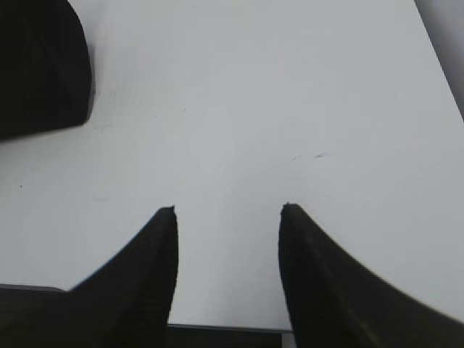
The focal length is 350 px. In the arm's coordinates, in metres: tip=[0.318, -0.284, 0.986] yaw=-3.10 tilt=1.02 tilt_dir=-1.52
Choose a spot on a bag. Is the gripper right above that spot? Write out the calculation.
Bag: pixel (40, 69)
Spot straight below the gripper: (230, 331)
Gap right in the image ≈ -0.180 m
Gap up in the image ≈ 0.222 m
Image right, in the arm's axes = (cos(yaw), sin(yaw)) = (cos(-3.10), sin(-3.10)) = (-0.999, -0.042)
Image up, in the arm's axes = (-sin(yaw), cos(yaw)) = (0.042, -0.999)
Move = gap right · image right + gap up · image up = -0.180 · (-0.999, -0.042) + 0.222 · (0.042, -0.999) = (0.189, -0.214) m
Goal = tip + move = (0.318, -0.284) + (0.189, -0.214) = (0.507, -0.498) m
Length of the move = √(0.189² + (-0.214)²) = 0.286 m
Lined up (within 0.02 m)? 0.286 ≥ 0.02, so no
